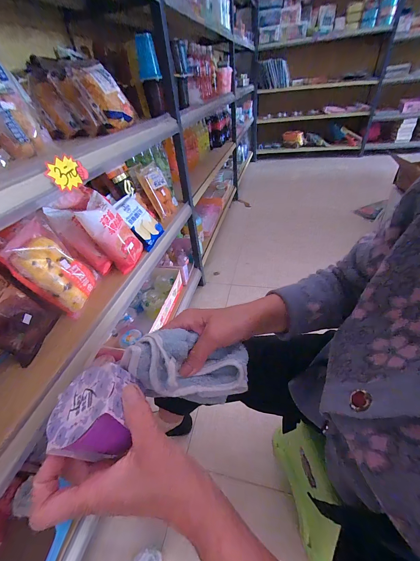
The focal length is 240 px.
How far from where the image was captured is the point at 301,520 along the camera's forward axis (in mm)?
560

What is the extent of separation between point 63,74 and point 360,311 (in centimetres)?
78.8

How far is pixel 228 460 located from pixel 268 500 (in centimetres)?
12.5

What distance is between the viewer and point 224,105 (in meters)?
1.550

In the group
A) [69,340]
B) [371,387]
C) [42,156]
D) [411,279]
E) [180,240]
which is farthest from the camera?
[180,240]

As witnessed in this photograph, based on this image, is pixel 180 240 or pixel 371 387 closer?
pixel 371 387

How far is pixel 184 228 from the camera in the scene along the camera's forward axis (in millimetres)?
1215

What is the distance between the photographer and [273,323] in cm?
32.5

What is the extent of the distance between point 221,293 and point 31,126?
907 millimetres

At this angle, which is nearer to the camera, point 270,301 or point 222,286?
point 270,301

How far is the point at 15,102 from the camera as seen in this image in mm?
455

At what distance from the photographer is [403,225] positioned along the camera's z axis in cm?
24.2

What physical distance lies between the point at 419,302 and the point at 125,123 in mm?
711

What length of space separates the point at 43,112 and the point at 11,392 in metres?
0.658

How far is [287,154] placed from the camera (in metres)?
2.522

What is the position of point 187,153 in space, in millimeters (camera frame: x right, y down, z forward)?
(-120, -672, 1286)

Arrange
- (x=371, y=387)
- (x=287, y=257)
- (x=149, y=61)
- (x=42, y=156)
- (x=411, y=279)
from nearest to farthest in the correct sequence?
(x=411, y=279)
(x=371, y=387)
(x=42, y=156)
(x=149, y=61)
(x=287, y=257)

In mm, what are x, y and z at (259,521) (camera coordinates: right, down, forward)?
(118, 575, 581)

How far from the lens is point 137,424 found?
0.212 meters

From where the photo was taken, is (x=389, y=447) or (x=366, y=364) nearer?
(x=389, y=447)

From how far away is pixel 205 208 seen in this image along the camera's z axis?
145.6 centimetres

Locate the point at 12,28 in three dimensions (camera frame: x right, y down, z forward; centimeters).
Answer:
(-55.3, -70.6, 68.2)

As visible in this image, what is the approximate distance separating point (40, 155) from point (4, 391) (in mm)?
450
